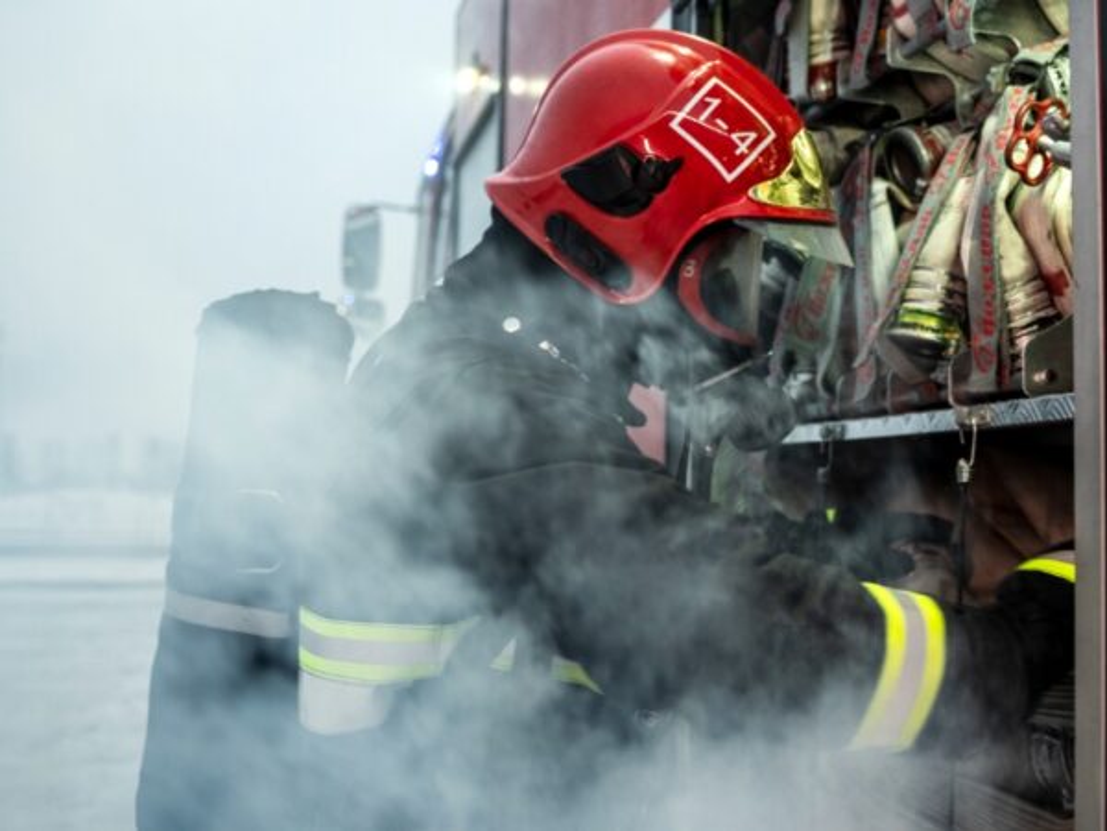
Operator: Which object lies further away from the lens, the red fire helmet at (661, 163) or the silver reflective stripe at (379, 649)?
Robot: the red fire helmet
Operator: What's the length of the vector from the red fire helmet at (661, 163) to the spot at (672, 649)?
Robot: 1.7 feet
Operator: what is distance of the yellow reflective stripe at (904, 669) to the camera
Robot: 4.4 feet
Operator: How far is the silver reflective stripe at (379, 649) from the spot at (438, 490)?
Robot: 0.5 feet
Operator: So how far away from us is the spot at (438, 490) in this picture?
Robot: 4.4 feet
